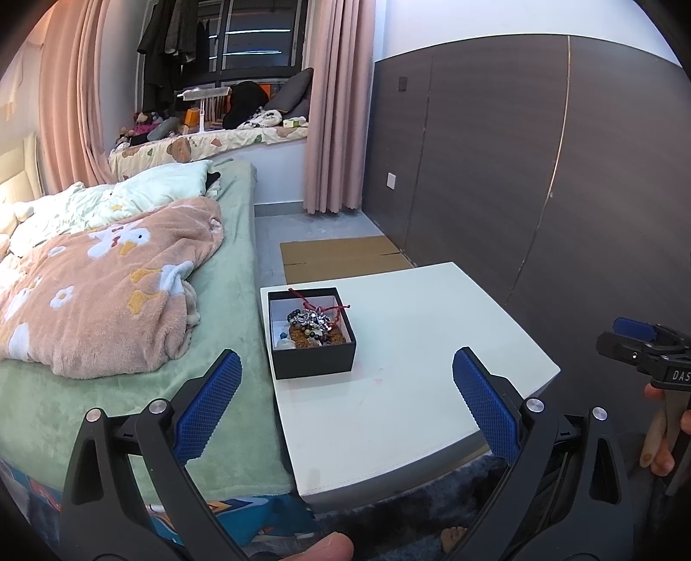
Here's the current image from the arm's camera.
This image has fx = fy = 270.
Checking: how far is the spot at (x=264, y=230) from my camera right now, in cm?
170.6 centimetres
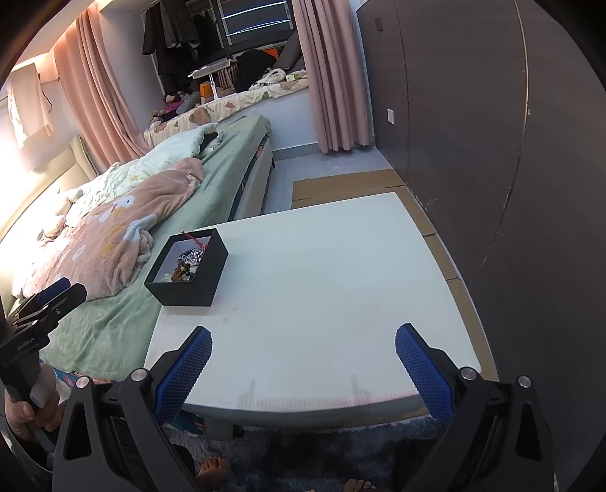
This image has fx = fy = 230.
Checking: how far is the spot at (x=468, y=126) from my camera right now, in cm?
51.1 centimetres
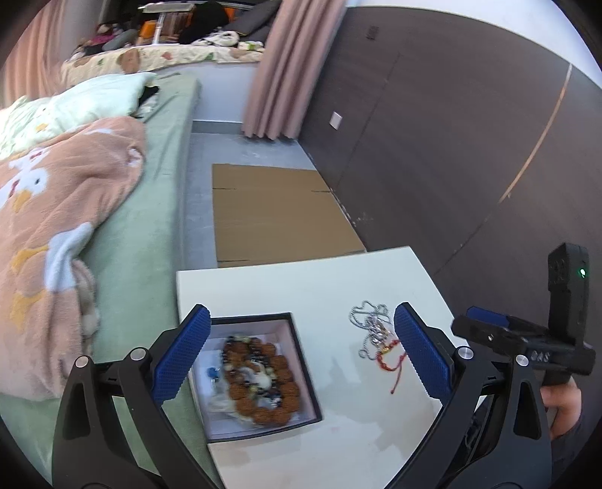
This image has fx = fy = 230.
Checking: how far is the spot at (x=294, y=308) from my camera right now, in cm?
30.1 centimetres
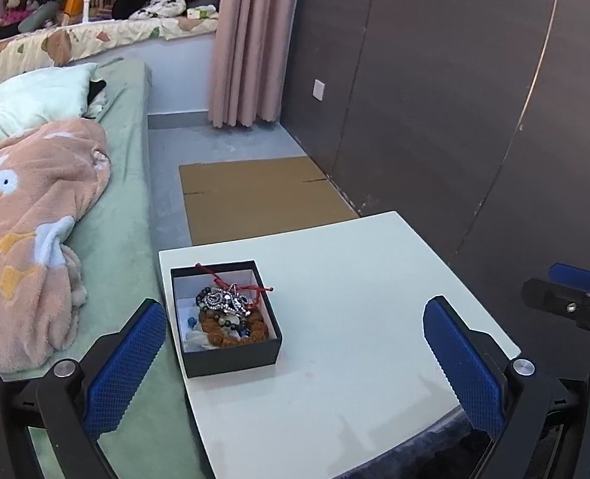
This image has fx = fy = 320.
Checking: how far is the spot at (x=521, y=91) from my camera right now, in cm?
59.7 centimetres
